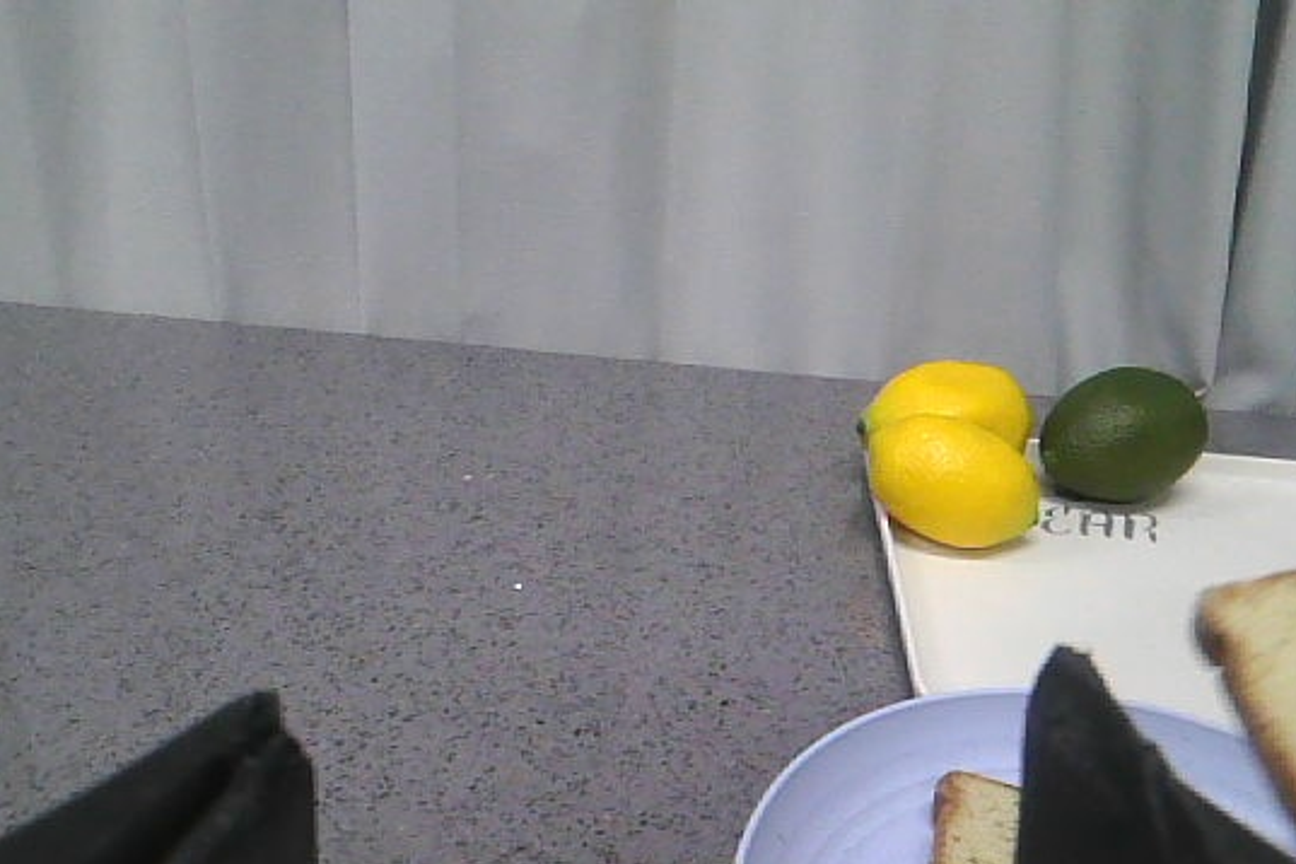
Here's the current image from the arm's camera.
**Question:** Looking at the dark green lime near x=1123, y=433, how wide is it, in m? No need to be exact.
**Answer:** 0.08 m

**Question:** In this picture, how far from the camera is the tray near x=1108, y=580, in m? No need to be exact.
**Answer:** 0.54 m

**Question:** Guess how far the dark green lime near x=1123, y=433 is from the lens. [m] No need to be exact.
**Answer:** 0.57 m

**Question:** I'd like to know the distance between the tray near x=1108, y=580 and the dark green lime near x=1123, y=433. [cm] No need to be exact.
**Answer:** 8 cm

